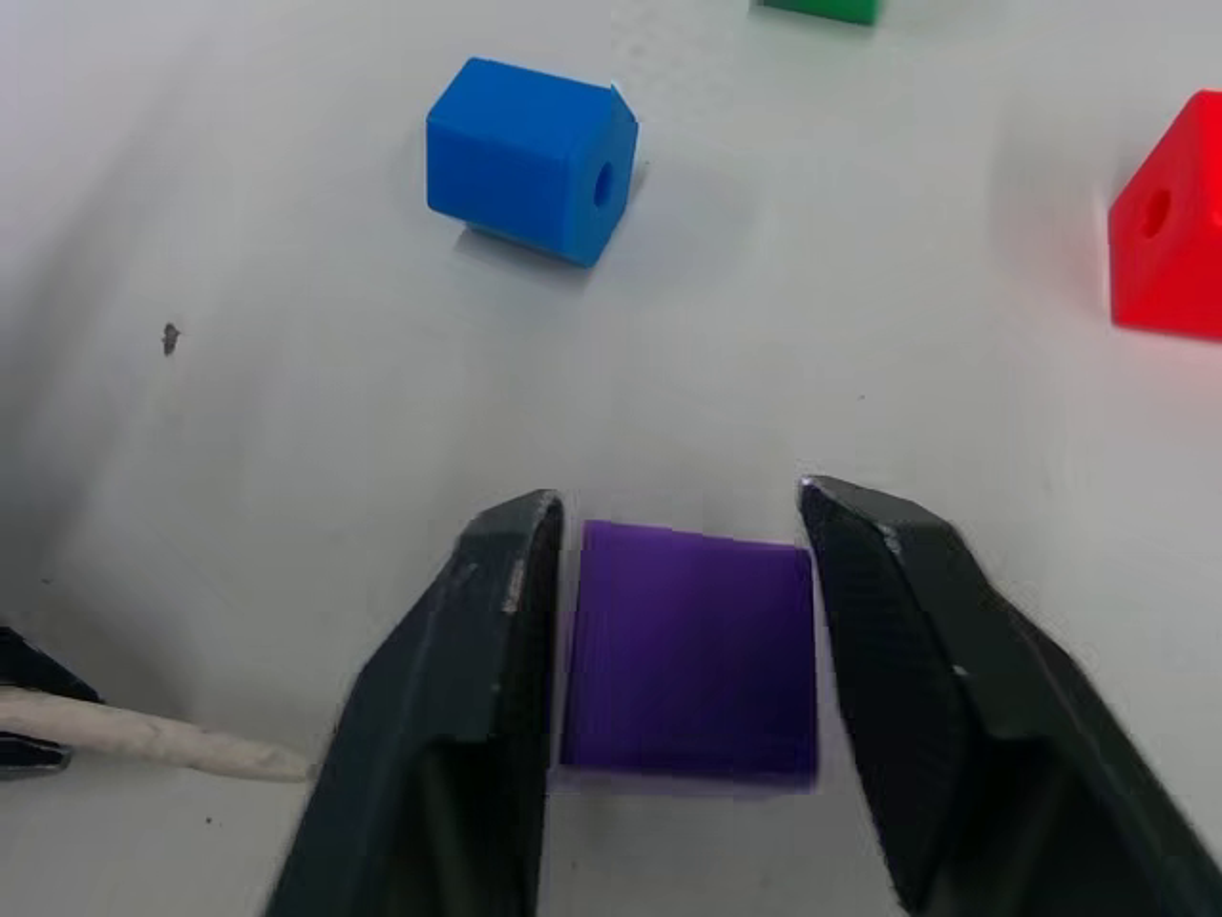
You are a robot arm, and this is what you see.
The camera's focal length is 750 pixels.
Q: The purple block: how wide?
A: Approximately 0.029 m.
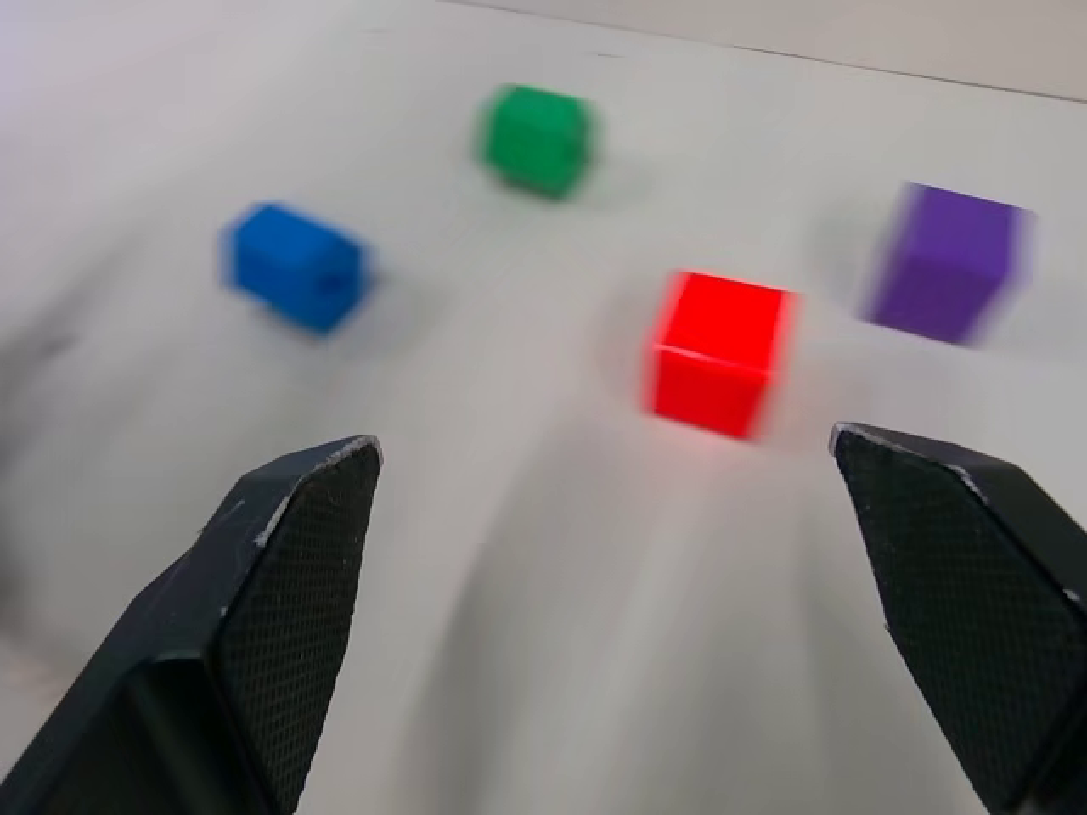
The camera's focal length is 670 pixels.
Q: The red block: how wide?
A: Approximately 0.028 m.
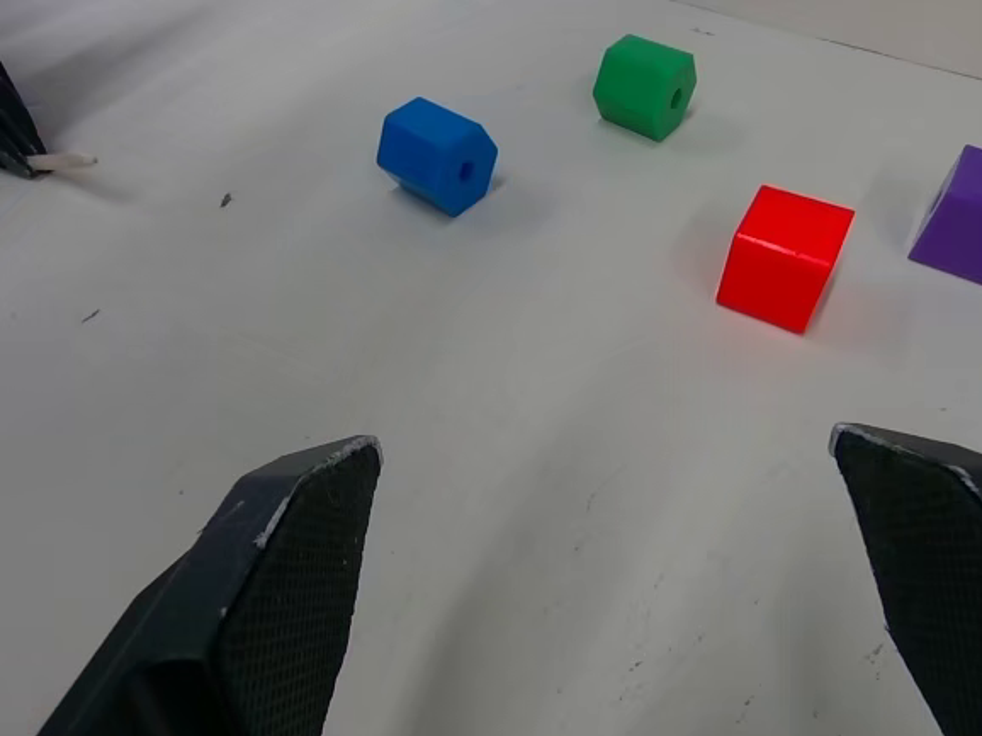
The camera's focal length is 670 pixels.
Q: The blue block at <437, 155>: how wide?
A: Approximately 0.041 m.
